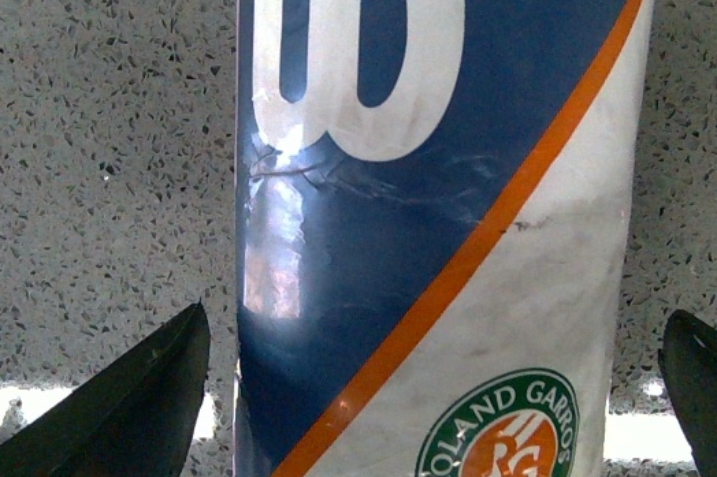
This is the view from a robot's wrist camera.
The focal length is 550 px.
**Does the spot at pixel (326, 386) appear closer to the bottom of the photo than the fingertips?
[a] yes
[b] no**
[a] yes

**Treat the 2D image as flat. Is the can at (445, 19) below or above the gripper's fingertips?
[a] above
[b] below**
[a] above

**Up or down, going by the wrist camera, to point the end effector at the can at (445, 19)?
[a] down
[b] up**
[b] up

